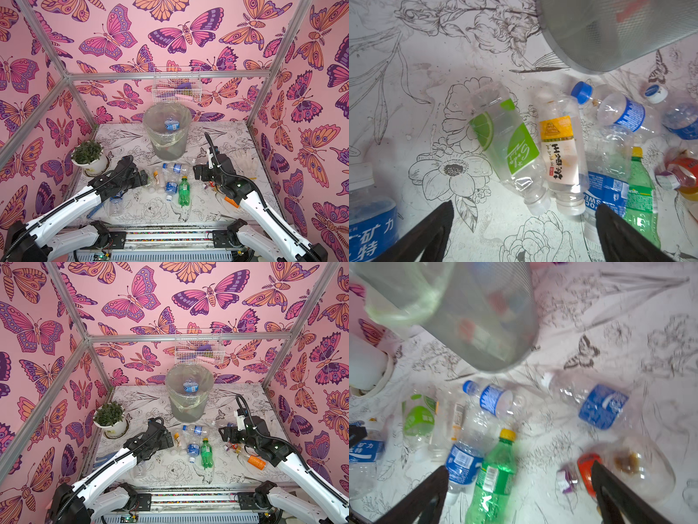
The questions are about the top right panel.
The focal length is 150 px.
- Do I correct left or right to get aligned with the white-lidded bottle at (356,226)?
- Left.
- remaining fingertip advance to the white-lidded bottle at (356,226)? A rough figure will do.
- 0.01 meters.
